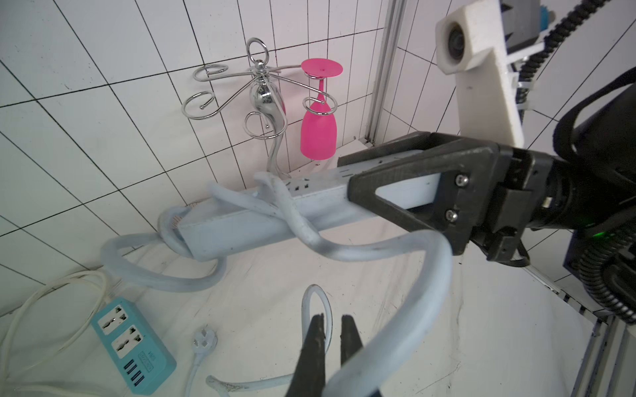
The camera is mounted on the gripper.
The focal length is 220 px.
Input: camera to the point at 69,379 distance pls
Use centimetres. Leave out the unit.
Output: 33.9
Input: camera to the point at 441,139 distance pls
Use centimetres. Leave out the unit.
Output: 17.1
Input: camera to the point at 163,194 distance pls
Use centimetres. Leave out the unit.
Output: 46.0
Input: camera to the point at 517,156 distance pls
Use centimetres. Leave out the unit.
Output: 12.3
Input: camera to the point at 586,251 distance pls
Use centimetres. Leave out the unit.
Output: 16.6
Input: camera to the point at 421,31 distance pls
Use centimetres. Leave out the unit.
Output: 52.8
